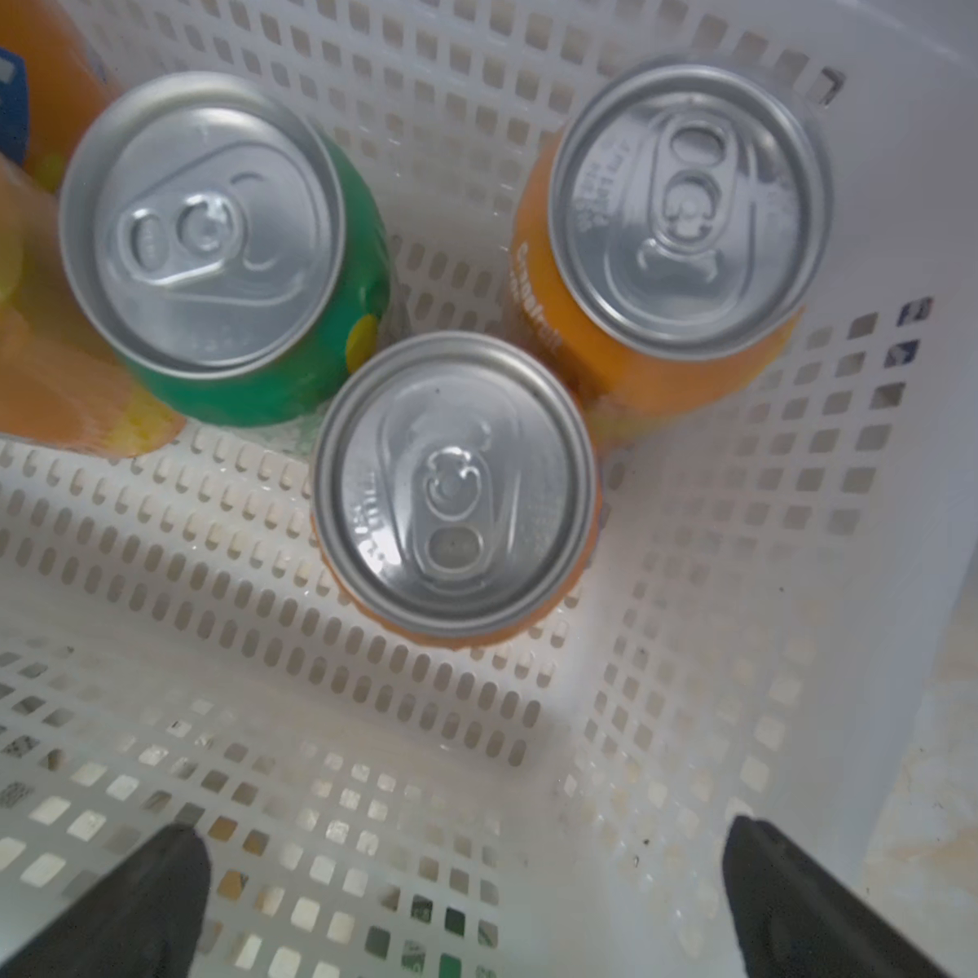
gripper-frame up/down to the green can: Up: 0.082 m
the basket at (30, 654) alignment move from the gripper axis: Left: 0.154 m / down: 0.038 m
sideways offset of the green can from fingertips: Left: 0.048 m
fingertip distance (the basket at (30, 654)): 0.181 m
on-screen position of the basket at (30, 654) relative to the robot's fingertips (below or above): Above
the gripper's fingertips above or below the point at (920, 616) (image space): Below
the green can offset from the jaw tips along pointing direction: 0.053 m
